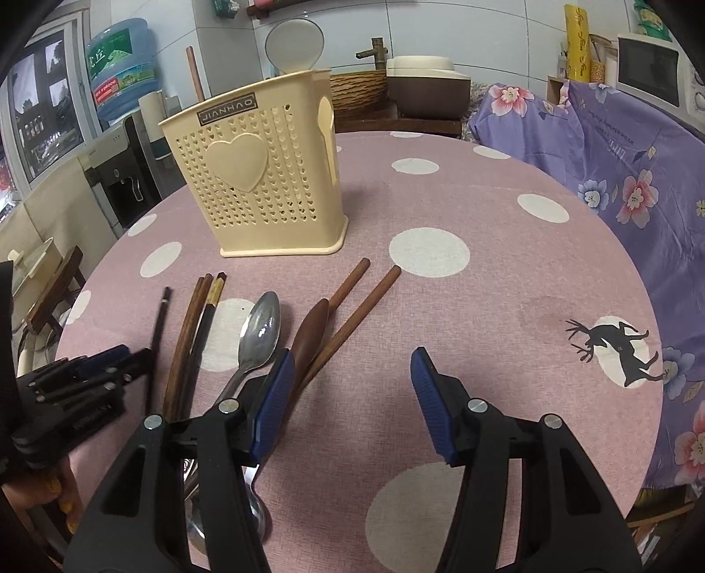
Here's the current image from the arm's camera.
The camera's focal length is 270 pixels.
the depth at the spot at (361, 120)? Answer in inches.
approx. 25.8 in
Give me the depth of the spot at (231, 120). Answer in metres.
approx. 0.155 m
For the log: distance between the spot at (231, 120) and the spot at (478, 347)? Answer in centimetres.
approx. 23.1 cm
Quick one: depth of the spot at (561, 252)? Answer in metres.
approx. 0.207 m
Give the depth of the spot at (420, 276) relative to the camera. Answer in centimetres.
approx. 20.9 cm
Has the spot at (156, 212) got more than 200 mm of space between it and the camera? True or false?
true
